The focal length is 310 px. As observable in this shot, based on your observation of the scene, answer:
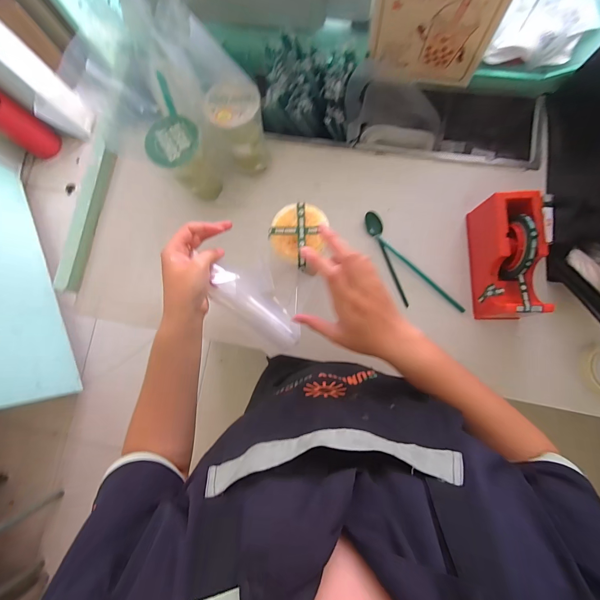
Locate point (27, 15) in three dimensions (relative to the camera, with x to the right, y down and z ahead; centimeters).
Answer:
(-115.3, -120.4, 130.0)

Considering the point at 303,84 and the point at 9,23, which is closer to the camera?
the point at 303,84

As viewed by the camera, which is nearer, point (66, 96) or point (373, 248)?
point (373, 248)

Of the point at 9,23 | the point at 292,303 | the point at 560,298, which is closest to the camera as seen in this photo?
the point at 292,303

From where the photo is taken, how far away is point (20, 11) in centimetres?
127.0

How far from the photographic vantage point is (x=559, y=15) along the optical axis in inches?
21.90

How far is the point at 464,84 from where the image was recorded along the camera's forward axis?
0.617 metres

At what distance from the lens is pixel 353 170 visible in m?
0.643

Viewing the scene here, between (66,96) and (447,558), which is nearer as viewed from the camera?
(447,558)

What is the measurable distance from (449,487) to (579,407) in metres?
0.497

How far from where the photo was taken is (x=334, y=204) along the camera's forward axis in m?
0.657

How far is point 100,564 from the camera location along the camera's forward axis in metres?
0.206

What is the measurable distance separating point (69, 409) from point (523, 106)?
2017mm

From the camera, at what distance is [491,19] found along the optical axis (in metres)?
0.494

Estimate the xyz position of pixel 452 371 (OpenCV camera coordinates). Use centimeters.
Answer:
(17.3, 8.1, 35.0)

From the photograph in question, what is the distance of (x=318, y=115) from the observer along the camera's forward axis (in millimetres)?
609

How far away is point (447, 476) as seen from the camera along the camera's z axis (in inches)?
9.43

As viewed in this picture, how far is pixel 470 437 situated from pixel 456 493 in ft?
0.259

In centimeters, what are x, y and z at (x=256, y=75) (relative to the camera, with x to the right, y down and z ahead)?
(-9.3, -47.3, 64.8)

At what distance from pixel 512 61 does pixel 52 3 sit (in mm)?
1813

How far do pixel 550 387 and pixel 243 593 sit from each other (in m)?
0.640

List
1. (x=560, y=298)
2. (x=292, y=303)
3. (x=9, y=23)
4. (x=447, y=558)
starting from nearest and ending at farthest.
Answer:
(x=447, y=558)
(x=292, y=303)
(x=560, y=298)
(x=9, y=23)

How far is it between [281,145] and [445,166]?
0.331m
